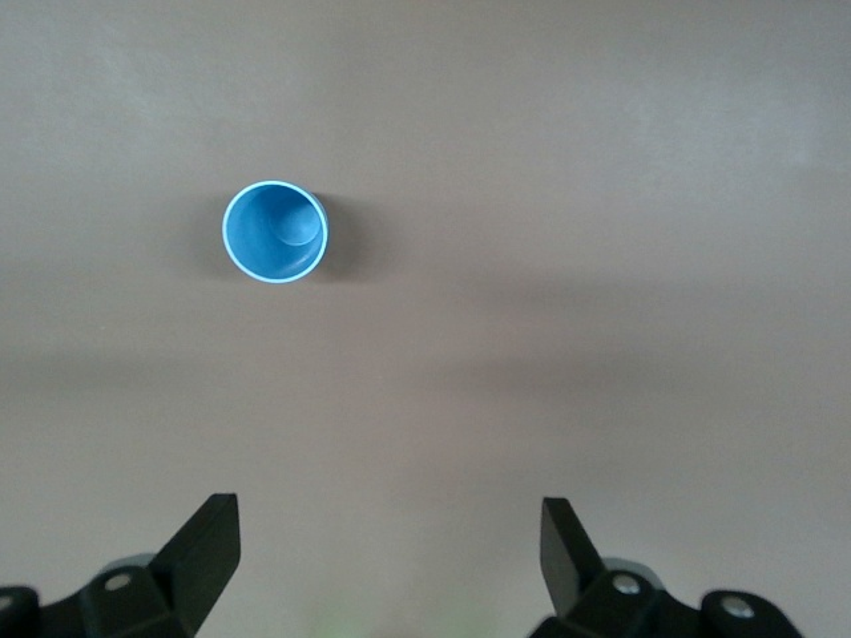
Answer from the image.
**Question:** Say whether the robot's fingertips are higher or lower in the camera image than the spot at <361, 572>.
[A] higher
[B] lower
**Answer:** [A] higher

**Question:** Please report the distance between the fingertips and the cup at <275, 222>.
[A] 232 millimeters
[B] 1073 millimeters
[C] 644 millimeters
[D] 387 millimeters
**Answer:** [D] 387 millimeters

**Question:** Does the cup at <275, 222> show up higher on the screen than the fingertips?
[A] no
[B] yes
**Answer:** [B] yes

